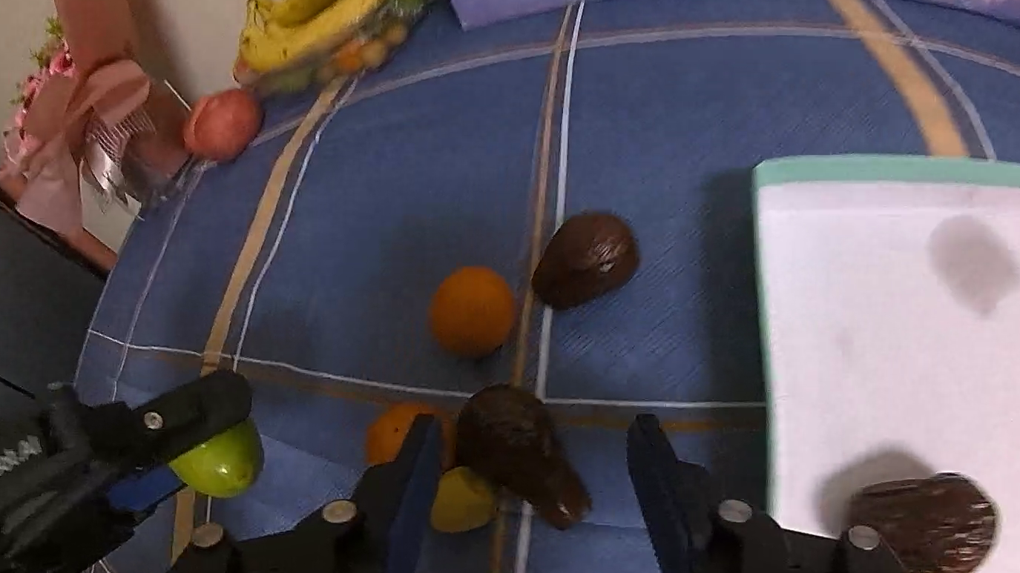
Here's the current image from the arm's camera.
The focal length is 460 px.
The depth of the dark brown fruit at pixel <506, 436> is 14 centimeters.
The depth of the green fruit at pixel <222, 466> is 11 centimeters.
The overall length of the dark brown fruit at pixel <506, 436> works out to 5 centimeters.
